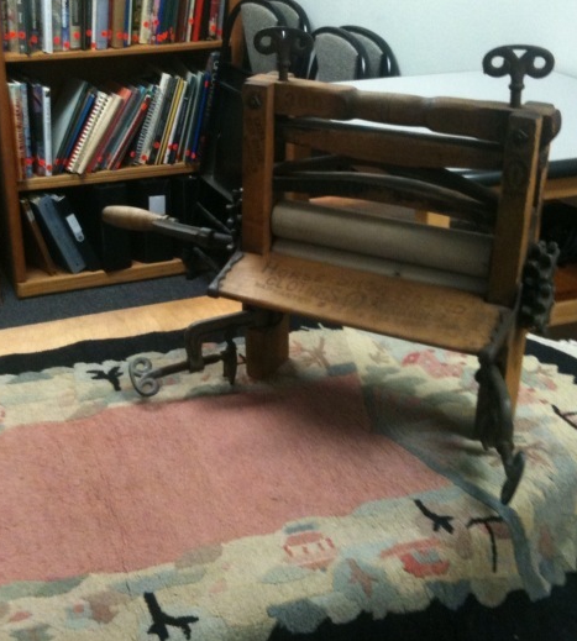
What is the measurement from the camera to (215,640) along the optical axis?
0.81 meters

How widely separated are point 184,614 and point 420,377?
50cm

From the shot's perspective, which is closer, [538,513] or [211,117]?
[538,513]

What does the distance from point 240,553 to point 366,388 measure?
1.12 feet

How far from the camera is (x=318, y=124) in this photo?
3.22 feet

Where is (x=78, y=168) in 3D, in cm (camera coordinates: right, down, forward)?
(-65, -47, 286)

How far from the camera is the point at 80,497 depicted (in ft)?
3.12

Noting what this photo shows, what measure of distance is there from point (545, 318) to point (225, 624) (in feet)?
1.42

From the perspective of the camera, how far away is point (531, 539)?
947 millimetres

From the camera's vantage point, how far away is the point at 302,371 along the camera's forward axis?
3.91 ft

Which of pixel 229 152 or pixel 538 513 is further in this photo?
pixel 229 152

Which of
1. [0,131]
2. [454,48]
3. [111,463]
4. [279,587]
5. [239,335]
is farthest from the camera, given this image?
[0,131]

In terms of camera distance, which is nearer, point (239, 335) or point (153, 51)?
point (239, 335)

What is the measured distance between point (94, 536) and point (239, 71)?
7.09 feet

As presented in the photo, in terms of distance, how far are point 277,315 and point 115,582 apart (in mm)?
413

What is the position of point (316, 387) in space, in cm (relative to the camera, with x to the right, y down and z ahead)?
(4, 8, 116)

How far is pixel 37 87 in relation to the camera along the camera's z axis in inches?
106

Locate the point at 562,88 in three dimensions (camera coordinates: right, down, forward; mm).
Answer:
(523, -443, 1803)

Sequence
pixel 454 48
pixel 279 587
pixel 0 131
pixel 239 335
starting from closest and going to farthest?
pixel 279 587, pixel 239 335, pixel 454 48, pixel 0 131

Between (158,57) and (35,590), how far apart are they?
8.49 ft

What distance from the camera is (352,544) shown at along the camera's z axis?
901mm

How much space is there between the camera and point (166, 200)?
3047mm

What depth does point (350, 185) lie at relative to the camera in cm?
99
